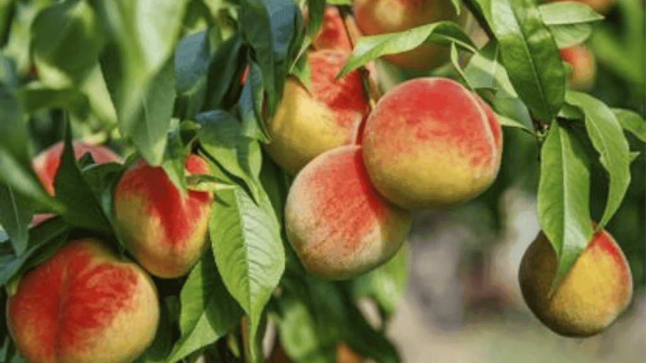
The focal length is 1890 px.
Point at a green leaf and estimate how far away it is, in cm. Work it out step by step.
Position in the image: (565, 196)
Opposite edges: (557, 122), (562, 276)
Size in the image = √((562 - 557)² + (276 - 122)²) = 154 px
True size ≈ 7.8 cm
Depth = focal length · true size / size in the image = 1890 · 7.8 / 154 = 95.7 cm
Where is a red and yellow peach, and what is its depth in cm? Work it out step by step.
Position in the image: (341, 217)
Opposite edges: (313, 159), (367, 270)
Size in the image = √((367 - 313)² + (270 - 159)²) = 123 px
True size ≈ 6.4 cm
Depth = focal length · true size / size in the image = 1890 · 6.4 / 123 = 98.3 cm
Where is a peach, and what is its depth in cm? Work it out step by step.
Position in the image: (432, 145)
Opposite edges: (363, 146), (501, 143)
Size in the image = √((501 - 363)² + (146 - 143)²) = 138 px
True size ≈ 7.1 cm
Depth = focal length · true size / size in the image = 1890 · 7.1 / 138 = 97.2 cm
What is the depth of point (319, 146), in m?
1.012
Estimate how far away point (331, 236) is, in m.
0.980
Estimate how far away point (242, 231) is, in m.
0.950
